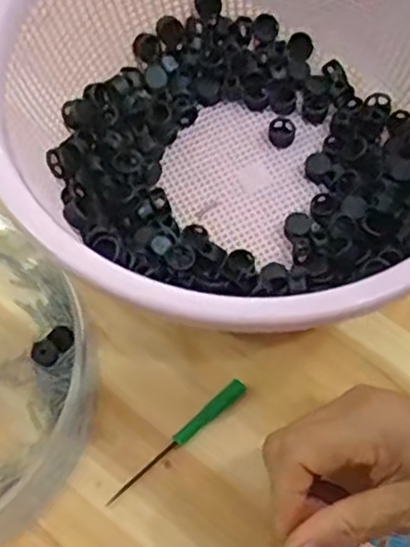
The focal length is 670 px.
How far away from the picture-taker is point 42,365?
1.264 ft

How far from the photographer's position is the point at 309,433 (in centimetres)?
28.2

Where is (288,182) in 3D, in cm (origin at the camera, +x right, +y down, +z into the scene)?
(5.5, -5.6, 44.2)

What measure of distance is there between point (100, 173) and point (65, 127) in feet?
0.106

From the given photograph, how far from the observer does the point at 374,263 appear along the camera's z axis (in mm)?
358

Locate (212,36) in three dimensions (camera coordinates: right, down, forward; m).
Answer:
(0.008, -0.150, 0.473)

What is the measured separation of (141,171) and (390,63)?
17.4 centimetres

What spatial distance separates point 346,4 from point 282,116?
0.079m

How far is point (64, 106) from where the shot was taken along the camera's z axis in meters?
0.440

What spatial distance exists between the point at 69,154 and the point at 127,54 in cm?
8.9

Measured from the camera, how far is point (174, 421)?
0.377 m

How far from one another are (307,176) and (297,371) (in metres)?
0.130

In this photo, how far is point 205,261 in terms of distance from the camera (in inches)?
15.57

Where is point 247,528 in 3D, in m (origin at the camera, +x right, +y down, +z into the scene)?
(0.022, 0.137, 0.345)

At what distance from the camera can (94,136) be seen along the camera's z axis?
439 millimetres

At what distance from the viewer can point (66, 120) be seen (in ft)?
1.432

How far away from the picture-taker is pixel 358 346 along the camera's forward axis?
0.388m
